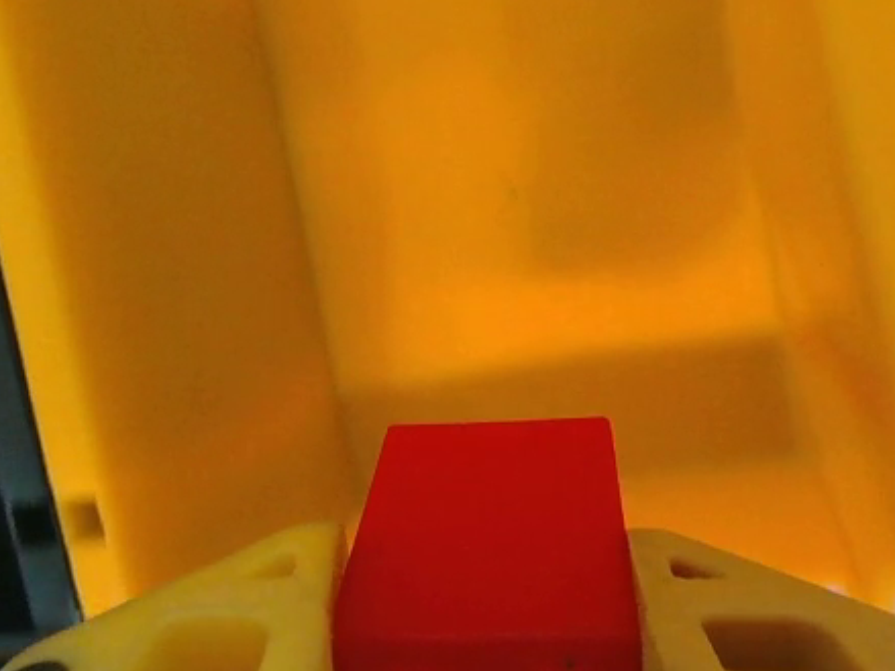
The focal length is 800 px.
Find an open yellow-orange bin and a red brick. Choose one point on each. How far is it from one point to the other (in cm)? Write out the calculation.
Open yellow-orange bin: pixel (527, 88), depth ≈ 16.7 cm
Red brick: pixel (486, 527), depth ≈ 8.4 cm
Offset across the image ≈ 6.6 cm
Depth offset = 16.7 - 8.4 = 8.3 cm
Total distance = sqrt(offset across the image^2 + depth offset^2) = sqrt(6.6^2 + 8.3^2) = 10.6 cm
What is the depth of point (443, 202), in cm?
17.4
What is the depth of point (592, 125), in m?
0.166
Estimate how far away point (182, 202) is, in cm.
13.7
